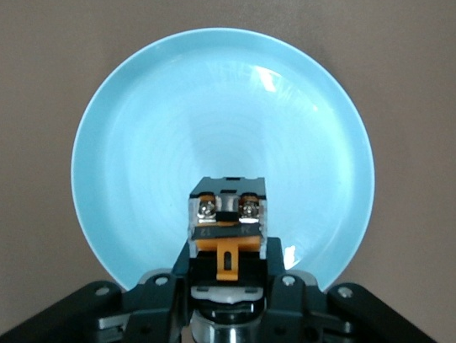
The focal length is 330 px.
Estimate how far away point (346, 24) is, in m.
0.202
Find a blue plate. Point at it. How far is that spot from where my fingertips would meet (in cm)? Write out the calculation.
Where the fingertips would meet: pixel (232, 267), depth ≈ 16.4 cm
Blue plate: pixel (210, 102), depth ≈ 20.8 cm
Forward = object depth - fingertip depth = 20.8 - 16.4 = 4.4 cm
Right of the fingertips ≈ -1.7 cm
Down from the fingertips ≈ -8.9 cm
Distance = √(forward² + right² + down²) = √(4.4² + (-1.7)² + (-8.9)²) = 10.1 cm
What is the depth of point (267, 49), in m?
0.194
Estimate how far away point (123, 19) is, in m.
0.207
